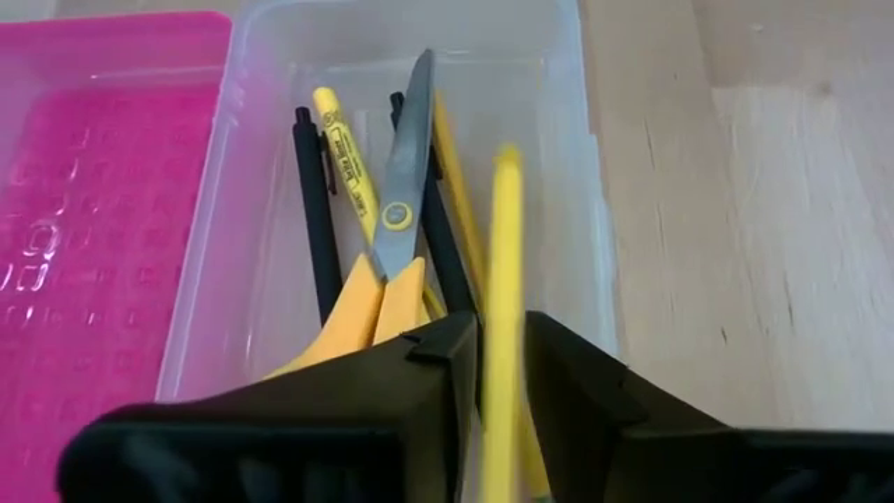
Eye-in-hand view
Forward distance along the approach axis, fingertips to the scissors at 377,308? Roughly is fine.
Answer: roughly 0.04 m
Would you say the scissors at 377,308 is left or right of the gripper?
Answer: left
